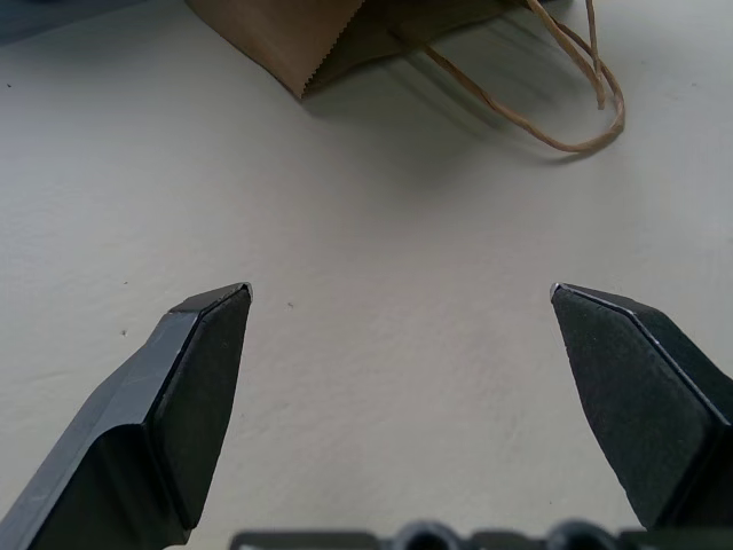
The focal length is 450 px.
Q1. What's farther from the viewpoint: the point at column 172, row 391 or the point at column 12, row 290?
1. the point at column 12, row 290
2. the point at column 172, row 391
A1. 1.

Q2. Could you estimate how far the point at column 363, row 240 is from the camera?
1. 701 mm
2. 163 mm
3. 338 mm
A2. 2.

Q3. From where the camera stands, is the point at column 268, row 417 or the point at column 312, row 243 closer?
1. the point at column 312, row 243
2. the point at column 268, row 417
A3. 2.

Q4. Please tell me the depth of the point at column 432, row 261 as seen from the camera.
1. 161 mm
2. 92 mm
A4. 1.

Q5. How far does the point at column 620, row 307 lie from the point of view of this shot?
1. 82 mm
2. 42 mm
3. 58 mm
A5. 1.

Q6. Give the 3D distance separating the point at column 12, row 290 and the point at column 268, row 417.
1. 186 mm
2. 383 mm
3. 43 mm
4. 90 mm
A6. 4.

